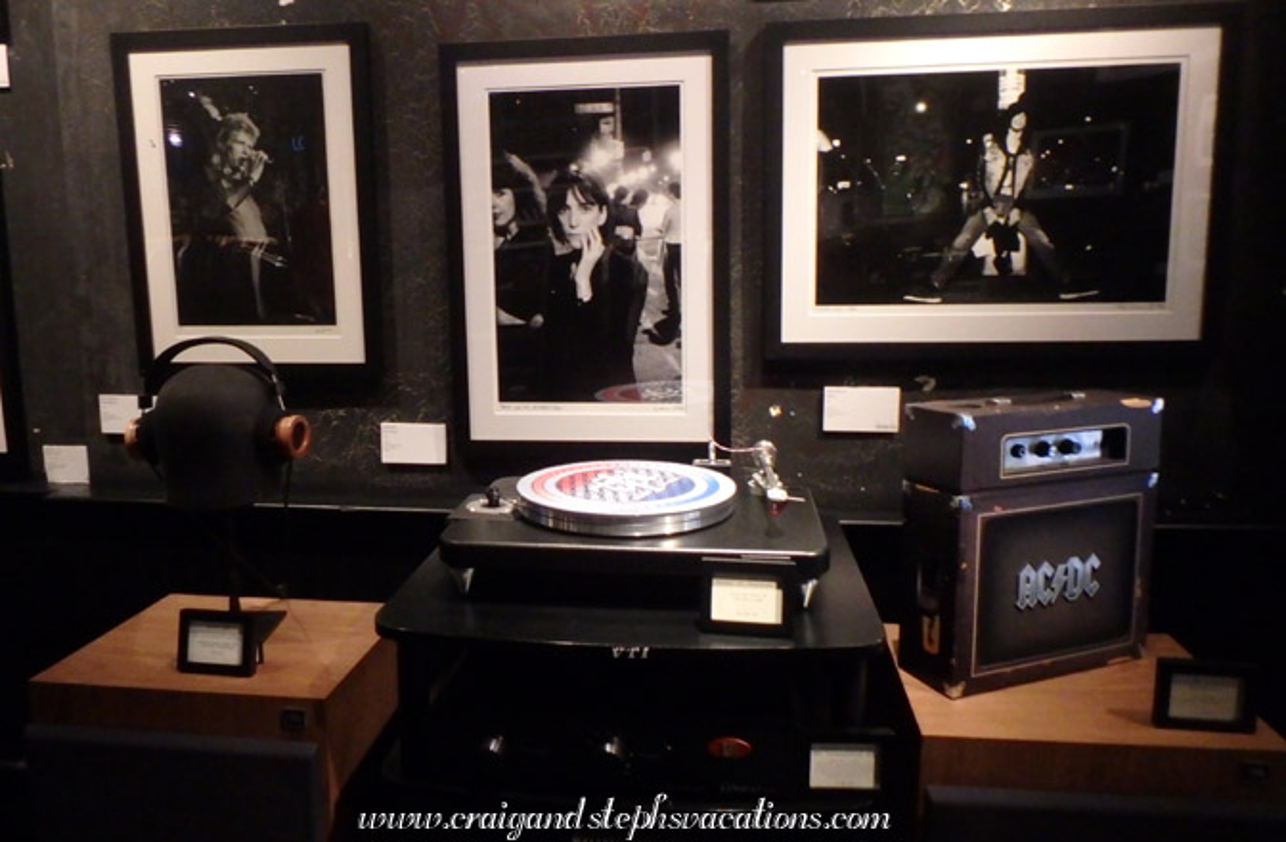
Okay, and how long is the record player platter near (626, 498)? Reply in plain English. The true length of the record player platter near (626, 498), not its pixel size, is 0.28 m.
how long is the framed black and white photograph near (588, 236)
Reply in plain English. The maximum extent of the framed black and white photograph near (588, 236) is roughly 0.66 m.
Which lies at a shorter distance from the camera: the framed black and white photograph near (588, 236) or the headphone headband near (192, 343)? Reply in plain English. Between the framed black and white photograph near (588, 236) and the headphone headband near (192, 343), the one that comes first in depth is the headphone headband.
